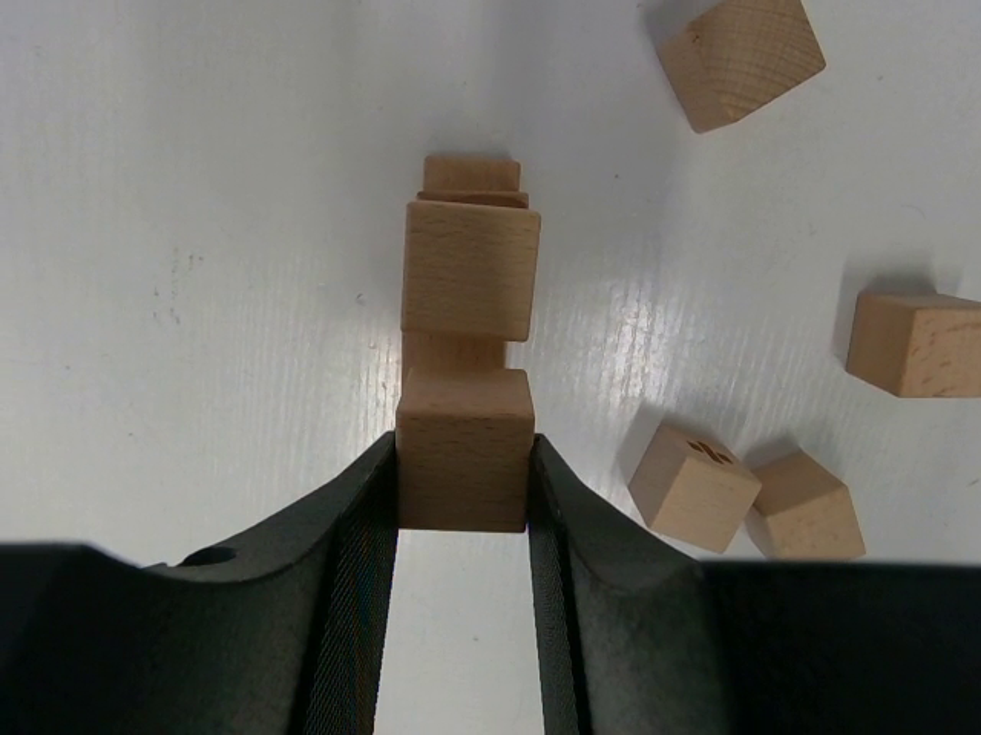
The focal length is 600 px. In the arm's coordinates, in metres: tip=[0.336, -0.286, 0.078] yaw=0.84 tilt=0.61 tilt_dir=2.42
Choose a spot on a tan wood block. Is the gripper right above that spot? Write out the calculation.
Tan wood block: pixel (471, 253)
Where the gripper would land: (464, 442)
Error right in the picture ≈ 0.001 m
Error up in the picture ≈ 0.047 m
Picture right, in the arm's axes = (cos(yaw), sin(yaw)) = (cos(0.84), sin(0.84)) = (0.667, 0.745)
Picture up, in the arm's axes = (-sin(yaw), cos(yaw)) = (-0.745, 0.667)
Move = error right × picture right + error up × picture up = 0.001 × (0.667, 0.745) + 0.047 × (-0.745, 0.667) = (-0.034, 0.032) m
New position = tip + move = (0.336, -0.286) + (-0.034, 0.032) = (0.302, -0.254) m
Distance to move = √((-0.034)² + 0.032²) = 0.047 m
Lined up (within 0.02 m)? 0.047 ≥ 0.02, so no
